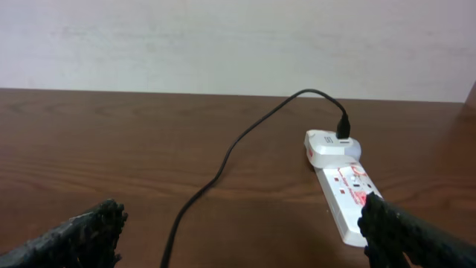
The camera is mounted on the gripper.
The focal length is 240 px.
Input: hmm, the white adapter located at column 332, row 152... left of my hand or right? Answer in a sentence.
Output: The lateral correction needed for the white adapter is to the right.
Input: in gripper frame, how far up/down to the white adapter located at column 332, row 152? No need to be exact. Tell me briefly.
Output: The gripper should go 4 in down.
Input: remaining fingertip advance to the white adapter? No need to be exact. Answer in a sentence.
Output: The forward distance from the fingertips along the tool axis to the white adapter is 8 in.
